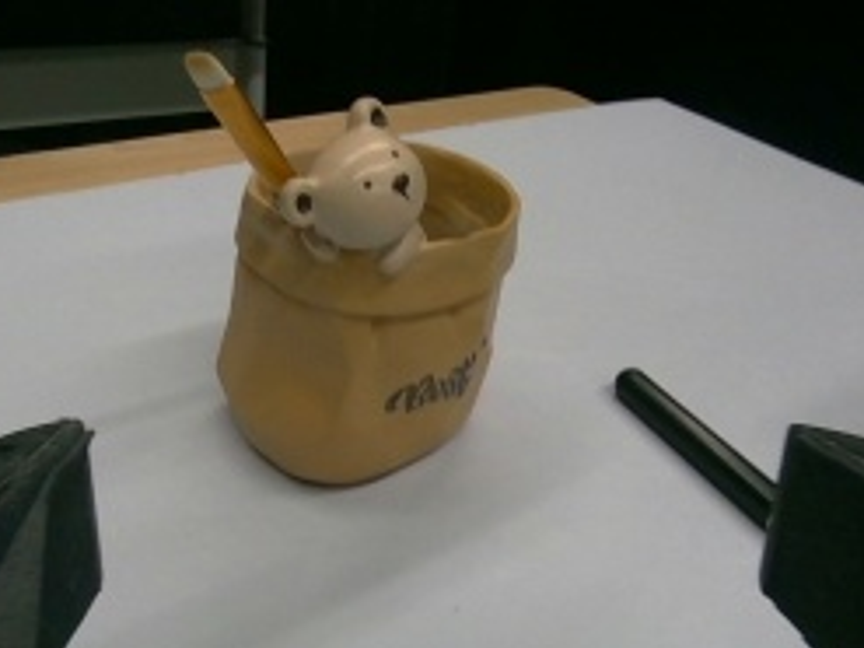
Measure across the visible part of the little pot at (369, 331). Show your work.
Actual size ≈ 7.7 cm
Edge pixels: (236, 273), (514, 244)
Apparent size = √((514 − 236)² + (273 − 244)²) = 280 px
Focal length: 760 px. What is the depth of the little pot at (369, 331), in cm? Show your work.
Depth = focal length × actual size / apparent size = 760 × 7.7 / 280 = 20.9 cm
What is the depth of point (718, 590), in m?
0.21
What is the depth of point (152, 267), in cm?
31.3
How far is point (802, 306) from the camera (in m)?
0.35
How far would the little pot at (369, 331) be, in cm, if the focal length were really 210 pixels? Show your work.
Depth = focal length × actual size / apparent size = 210 × 7.7 / 280 = 5.8 cm
